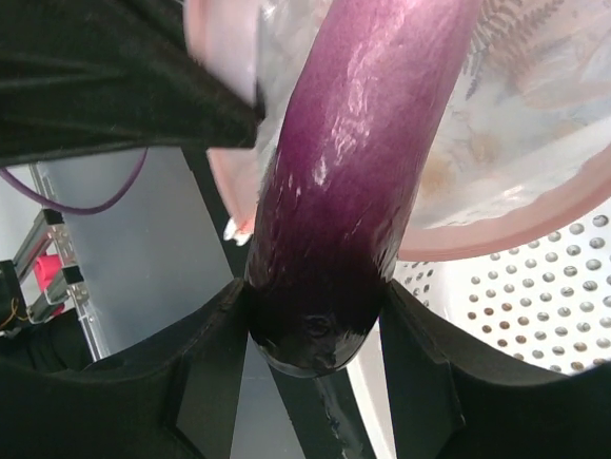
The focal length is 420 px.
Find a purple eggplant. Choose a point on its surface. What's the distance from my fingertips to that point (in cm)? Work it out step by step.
Where the fingertips would meet: pixel (315, 286), depth ≈ 14.9 cm
Purple eggplant: pixel (372, 93), depth ≈ 9.1 cm
Forward = object depth - fingertip depth = 9.1 - 14.9 = -5.8 cm
Right of the fingertips ≈ 1.3 cm
Down from the fingertips ≈ -5.0 cm
Distance = √(forward² + right² + down²) = √((-5.8)² + 1.3² + (-5.0)²) = 7.8 cm
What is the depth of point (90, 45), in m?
0.09
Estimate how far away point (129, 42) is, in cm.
8.5
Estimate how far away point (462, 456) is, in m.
0.07
